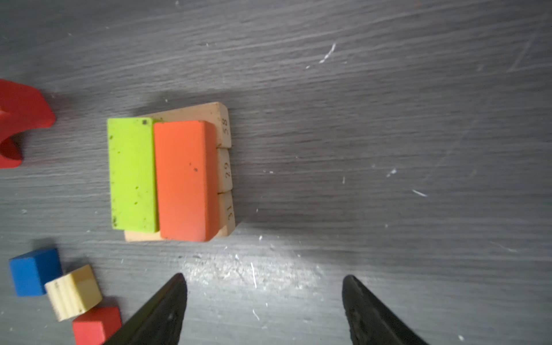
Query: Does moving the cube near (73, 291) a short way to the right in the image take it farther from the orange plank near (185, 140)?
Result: No
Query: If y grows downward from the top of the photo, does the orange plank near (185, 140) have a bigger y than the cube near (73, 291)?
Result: No
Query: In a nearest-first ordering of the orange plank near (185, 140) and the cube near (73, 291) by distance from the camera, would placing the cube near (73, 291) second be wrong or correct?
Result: Correct
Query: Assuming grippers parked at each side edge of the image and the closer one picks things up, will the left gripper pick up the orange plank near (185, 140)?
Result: Yes
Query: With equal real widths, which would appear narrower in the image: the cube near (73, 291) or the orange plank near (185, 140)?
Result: The cube
